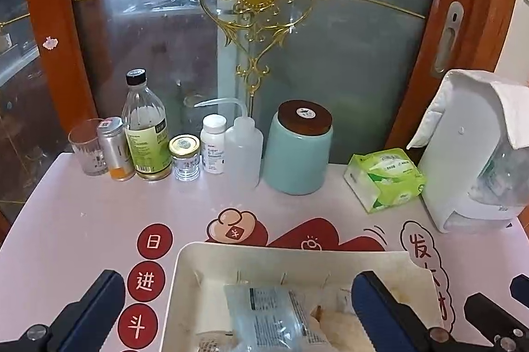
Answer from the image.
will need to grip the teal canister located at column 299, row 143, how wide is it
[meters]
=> It measures about 0.102 m.
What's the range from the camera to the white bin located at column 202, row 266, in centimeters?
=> Roughly 34.9 cm from the viewpoint.
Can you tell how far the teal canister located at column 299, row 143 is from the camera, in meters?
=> Approximately 0.411 m.
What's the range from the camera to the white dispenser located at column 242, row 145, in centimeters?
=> Close to 42.8 cm.
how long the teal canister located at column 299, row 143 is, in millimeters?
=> Maybe 160 mm.
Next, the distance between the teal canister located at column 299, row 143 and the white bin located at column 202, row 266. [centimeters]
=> Straight line: 22.5 cm.
